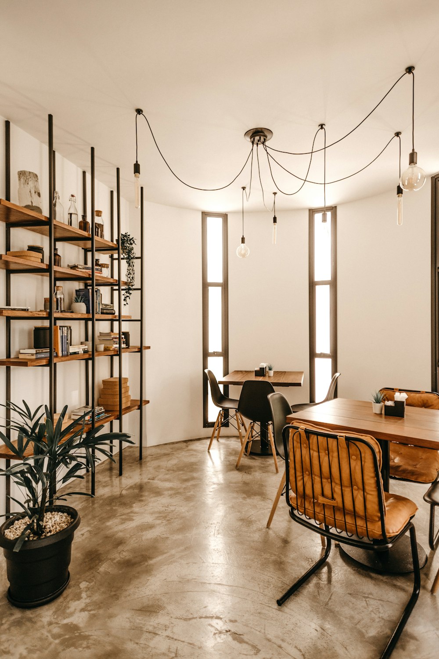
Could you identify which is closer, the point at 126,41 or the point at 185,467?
the point at 126,41

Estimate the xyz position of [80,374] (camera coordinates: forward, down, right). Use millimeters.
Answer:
(3791, 464, -1418)

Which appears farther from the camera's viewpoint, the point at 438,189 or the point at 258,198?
the point at 258,198

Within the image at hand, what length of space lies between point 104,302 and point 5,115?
2010mm

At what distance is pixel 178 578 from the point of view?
86.0 inches

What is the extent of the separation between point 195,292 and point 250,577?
3546 mm

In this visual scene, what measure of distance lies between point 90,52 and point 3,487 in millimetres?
2957

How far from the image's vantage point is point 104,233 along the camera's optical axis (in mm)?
4289

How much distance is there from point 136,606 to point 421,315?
386cm

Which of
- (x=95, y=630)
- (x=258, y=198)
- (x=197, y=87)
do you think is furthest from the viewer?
(x=258, y=198)

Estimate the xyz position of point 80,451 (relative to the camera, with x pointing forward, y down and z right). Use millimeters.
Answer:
(3537, 1160, -1318)

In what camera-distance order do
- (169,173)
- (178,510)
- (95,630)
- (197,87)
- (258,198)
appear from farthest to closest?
(258,198) > (169,173) > (178,510) > (197,87) > (95,630)

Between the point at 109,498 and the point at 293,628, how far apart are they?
6.33ft

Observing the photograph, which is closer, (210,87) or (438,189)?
(210,87)

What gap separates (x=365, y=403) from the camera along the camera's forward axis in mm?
3062

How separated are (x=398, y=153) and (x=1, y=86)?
3.25m

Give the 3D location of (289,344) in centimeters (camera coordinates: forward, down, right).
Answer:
(516, 21, 98)

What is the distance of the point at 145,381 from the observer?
185 inches

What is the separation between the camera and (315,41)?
205 centimetres

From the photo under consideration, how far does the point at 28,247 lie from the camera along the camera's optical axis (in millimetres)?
2752

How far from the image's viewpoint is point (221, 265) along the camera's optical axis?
5.26 meters

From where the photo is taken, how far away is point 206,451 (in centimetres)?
452

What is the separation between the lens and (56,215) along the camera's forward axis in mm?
3242
